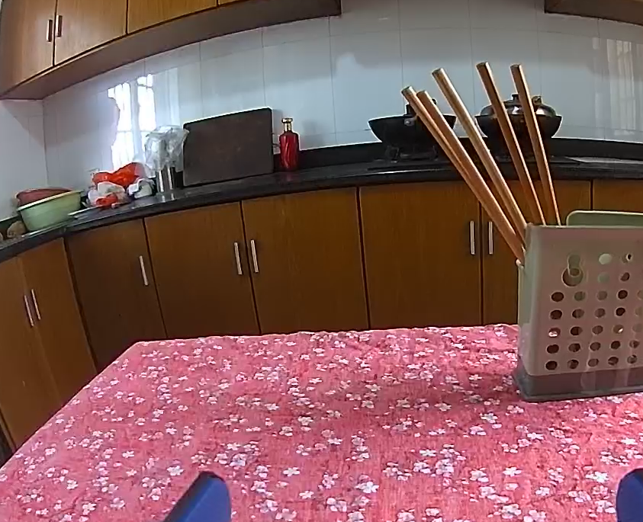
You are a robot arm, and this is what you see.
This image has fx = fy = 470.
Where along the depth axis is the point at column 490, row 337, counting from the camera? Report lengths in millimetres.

Close to 463 millimetres.

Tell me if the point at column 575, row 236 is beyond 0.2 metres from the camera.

yes

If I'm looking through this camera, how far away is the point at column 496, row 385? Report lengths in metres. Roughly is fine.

Roughly 0.37 metres from the viewpoint.

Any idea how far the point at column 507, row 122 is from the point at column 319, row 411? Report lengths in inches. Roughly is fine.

Roughly 10 inches in a straight line.

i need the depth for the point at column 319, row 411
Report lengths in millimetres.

373 millimetres from the camera.

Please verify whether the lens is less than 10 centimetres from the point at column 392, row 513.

no

